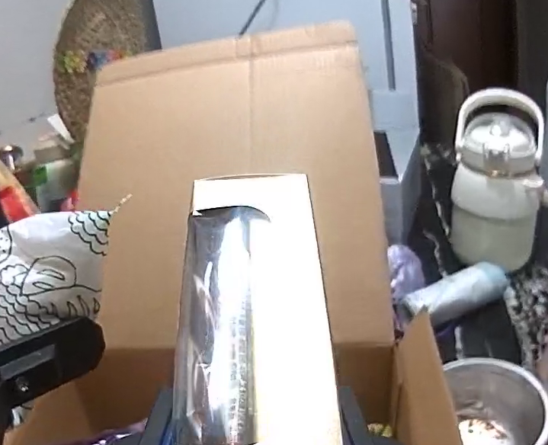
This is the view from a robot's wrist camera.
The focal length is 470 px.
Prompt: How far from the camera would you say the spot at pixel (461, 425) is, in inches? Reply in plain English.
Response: Relative to the camera, the spot at pixel (461, 425) sits at a depth of 12 inches.

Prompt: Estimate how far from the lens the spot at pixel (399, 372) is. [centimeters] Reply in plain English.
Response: From the lens, the spot at pixel (399, 372) is about 26 centimeters away.

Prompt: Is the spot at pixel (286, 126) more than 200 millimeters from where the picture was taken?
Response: Yes.

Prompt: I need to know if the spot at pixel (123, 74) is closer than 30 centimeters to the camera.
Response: No.

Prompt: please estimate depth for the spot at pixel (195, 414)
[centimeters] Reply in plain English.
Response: The camera sees the spot at pixel (195, 414) at a depth of 9 centimeters.

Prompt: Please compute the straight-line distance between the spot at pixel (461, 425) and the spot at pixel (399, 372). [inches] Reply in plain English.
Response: As the crow flies, the spot at pixel (461, 425) to the spot at pixel (399, 372) is 4 inches.

